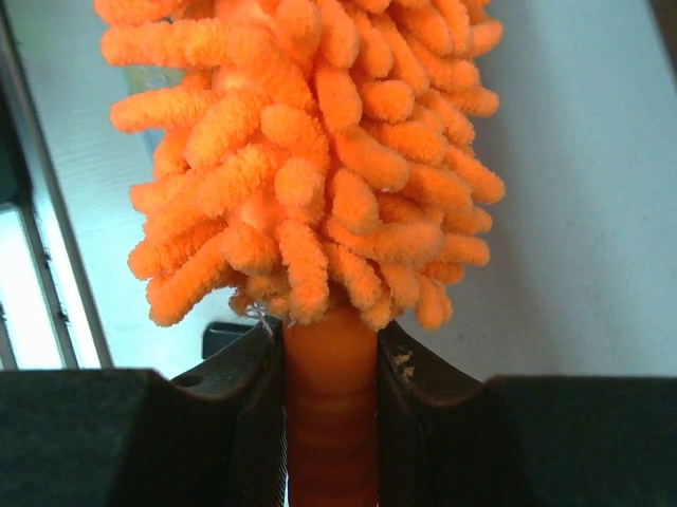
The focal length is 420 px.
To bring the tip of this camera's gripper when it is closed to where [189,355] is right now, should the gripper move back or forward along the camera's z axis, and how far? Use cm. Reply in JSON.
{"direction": "forward", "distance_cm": 8.3}

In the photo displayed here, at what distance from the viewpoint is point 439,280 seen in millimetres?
114

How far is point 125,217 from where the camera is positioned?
23.4 centimetres

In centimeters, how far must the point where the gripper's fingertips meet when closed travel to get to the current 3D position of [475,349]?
13.8

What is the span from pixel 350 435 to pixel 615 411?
81 mm

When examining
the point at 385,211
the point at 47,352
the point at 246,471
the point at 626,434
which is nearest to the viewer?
the point at 626,434

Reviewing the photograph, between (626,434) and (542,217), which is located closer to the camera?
(626,434)

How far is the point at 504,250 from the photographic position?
0.26 metres

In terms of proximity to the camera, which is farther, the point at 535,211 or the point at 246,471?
the point at 535,211

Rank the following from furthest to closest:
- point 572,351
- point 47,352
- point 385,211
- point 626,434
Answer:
point 572,351
point 47,352
point 385,211
point 626,434

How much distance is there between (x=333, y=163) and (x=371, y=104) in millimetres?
15

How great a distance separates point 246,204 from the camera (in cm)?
8.5

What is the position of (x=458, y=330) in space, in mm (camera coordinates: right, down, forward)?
(73, 43, 251)

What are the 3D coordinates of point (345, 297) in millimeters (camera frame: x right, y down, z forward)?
(2, 9, 99)

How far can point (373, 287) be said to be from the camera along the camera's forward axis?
91mm

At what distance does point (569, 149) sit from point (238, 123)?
25.8cm

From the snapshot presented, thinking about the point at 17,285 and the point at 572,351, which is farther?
the point at 572,351

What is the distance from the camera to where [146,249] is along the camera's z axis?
8.4 centimetres

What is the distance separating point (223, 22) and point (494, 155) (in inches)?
8.71

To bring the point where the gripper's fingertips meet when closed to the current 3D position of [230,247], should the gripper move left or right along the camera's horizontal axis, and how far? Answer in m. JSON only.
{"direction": "left", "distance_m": 0.019}

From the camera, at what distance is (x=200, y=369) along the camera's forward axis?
0.279 ft

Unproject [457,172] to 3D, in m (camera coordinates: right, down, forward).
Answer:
(0.030, -0.021, 0.104)

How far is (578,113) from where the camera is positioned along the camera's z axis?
272 mm

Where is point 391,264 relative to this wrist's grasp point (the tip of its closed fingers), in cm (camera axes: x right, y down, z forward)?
(1.4, -1.6, -5.5)

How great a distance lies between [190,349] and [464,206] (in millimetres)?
186

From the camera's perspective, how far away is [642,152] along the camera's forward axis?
275 mm

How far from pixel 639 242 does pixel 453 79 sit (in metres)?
0.24
